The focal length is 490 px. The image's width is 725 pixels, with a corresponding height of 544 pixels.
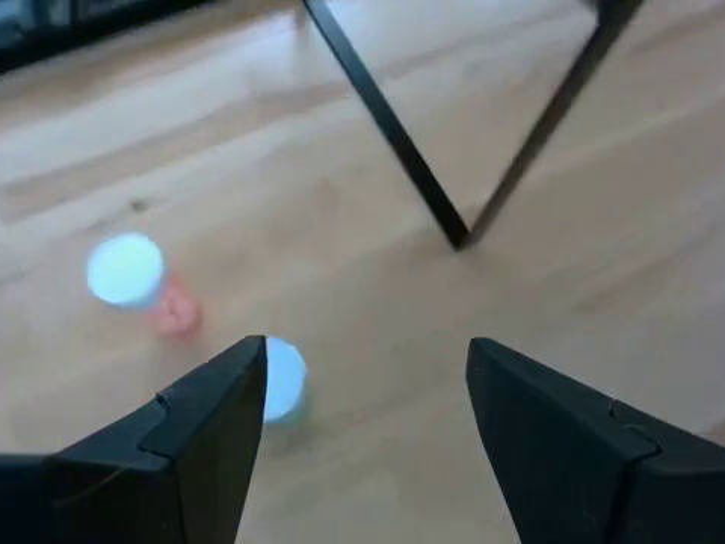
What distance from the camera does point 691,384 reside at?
0.22 m

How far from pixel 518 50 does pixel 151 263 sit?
23.7 cm

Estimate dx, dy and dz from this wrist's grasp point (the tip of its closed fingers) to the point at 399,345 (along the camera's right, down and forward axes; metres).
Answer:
(0.013, 0.013, 0.110)

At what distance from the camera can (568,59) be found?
28.5 centimetres

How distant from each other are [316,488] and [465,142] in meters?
0.18

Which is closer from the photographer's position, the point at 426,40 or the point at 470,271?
the point at 470,271

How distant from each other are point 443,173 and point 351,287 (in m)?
0.08

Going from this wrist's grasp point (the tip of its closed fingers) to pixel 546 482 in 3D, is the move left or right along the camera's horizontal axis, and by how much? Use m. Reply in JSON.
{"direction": "right", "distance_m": 0.026}

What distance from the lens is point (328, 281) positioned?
22.9cm

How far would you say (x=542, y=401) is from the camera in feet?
0.26

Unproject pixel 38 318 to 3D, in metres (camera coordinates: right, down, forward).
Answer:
(-0.149, 0.021, 0.214)

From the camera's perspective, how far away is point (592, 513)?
0.222ft

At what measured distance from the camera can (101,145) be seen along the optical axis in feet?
0.81

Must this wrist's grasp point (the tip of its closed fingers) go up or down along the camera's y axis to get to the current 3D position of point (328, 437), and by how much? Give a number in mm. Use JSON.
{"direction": "down", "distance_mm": 49}

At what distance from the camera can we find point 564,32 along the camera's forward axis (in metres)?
0.29

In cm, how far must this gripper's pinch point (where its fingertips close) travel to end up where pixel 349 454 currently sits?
10.8

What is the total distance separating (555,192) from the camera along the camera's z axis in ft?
0.83

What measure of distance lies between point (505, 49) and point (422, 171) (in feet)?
0.32

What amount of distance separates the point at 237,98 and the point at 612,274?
21.1 cm

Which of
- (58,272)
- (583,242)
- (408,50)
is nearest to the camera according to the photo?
(58,272)

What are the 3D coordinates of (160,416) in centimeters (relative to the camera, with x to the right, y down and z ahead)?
(-2.8, 2.0, 6.6)

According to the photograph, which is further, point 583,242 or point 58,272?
point 583,242

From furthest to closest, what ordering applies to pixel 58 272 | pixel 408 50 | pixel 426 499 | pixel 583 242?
pixel 408 50, pixel 583 242, pixel 58 272, pixel 426 499

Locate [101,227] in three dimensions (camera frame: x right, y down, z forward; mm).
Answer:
(-128, -22, 232)

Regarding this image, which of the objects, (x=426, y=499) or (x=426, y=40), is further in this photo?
(x=426, y=40)

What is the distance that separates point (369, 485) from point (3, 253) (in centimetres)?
20.2

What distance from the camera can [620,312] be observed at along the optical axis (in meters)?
0.23
